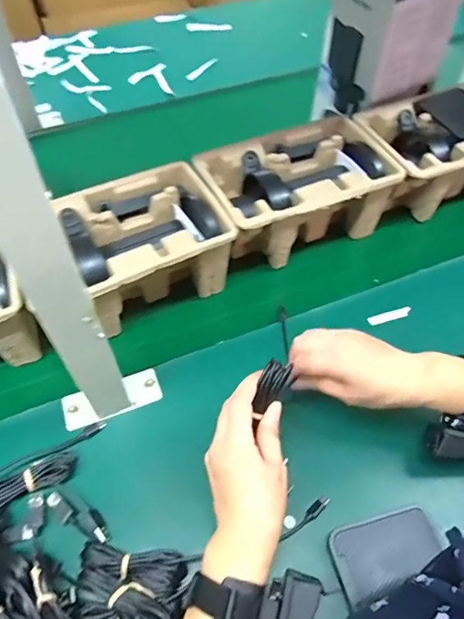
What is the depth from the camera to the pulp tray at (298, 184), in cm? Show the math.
Edge pixels: (231, 218), (393, 158)
Actual size parallel to the image plane ≈ 23.0 cm
Size in the image = √((393 − 231)² + (218 − 158)²) = 173 px
Focal length ≈ 470 px
Distance = focal length × actual size / size in the image = 470 × 23.0 / 173 = 62.5 cm
